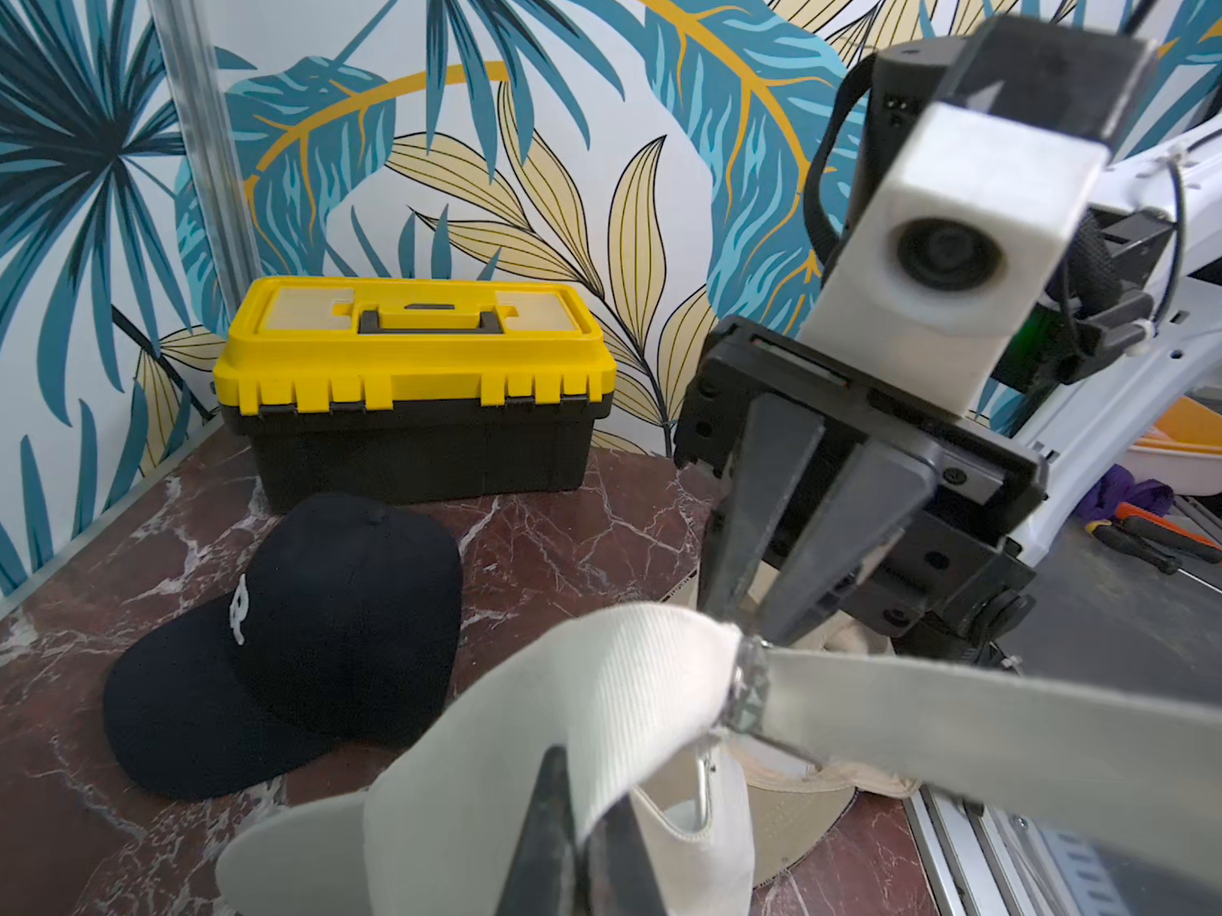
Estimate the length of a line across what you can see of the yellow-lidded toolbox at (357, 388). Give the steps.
Real span ≈ 34.8 cm
Edge pixels: (218, 397), (615, 373)
Apparent span = √((615 − 218)² + (397 − 373)²) = 398 px
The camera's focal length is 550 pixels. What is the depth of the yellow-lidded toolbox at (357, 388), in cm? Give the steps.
Depth = focal length × real span / apparent span = 550 × 34.8 / 398 = 48.1 cm
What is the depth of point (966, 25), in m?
0.506
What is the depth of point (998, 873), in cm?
37.5
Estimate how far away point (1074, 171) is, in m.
0.092
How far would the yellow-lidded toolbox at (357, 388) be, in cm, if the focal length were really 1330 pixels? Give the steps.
Depth = focal length × real span / apparent span = 1330 × 34.8 / 398 = 116.3 cm
